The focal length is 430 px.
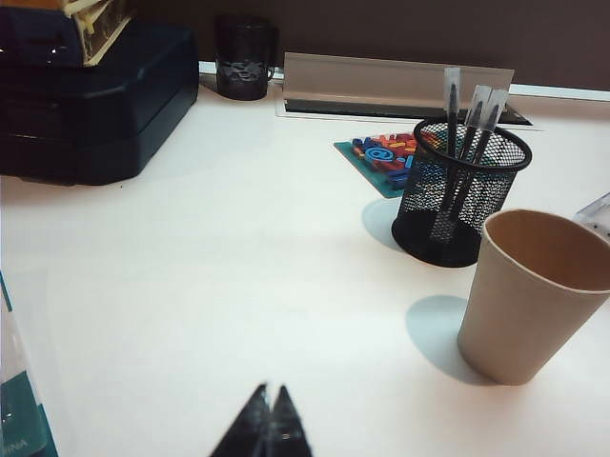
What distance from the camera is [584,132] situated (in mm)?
653

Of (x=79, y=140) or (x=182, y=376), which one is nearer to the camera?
(x=182, y=376)

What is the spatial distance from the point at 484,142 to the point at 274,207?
194 millimetres

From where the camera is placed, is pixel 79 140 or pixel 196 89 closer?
pixel 79 140

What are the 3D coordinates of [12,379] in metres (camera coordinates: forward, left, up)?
(0.226, 0.157, -0.079)

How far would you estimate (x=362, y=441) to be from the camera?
23.7cm

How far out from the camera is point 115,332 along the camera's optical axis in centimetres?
27.8

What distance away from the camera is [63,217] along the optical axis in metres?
0.367

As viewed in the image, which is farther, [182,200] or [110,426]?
[182,200]

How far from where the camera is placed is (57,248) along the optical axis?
0.335m

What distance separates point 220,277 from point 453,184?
0.188m

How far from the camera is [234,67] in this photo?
0.601 meters

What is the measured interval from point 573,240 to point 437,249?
0.111 meters

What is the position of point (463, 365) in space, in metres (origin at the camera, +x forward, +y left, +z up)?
(0.286, -0.099, -0.089)

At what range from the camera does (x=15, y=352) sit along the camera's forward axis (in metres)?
0.243

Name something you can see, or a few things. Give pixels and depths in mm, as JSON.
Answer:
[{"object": "pen container", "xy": [460, 196], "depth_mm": 328}, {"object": "tan paper cup", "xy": [538, 292], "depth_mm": 223}, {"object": "white table", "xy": [239, 287], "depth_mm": 322}]

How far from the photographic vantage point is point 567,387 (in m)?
0.280

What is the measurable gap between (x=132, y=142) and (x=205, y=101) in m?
0.227
